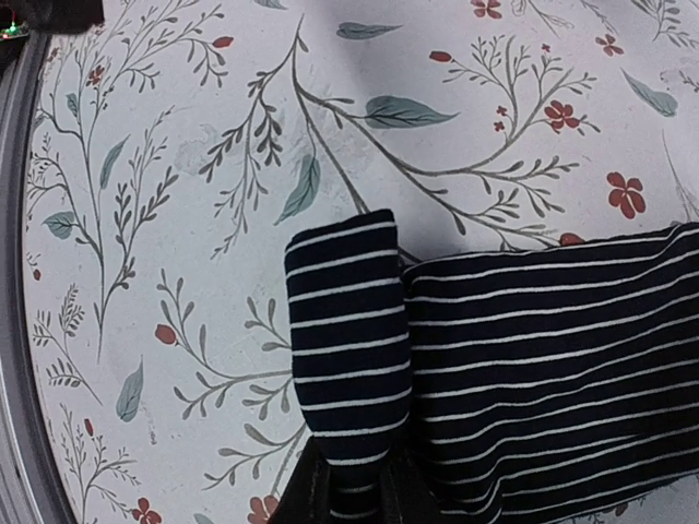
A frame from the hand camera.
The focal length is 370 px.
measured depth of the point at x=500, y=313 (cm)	10
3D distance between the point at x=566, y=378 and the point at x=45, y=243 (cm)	24
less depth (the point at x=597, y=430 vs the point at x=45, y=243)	point at x=597, y=430
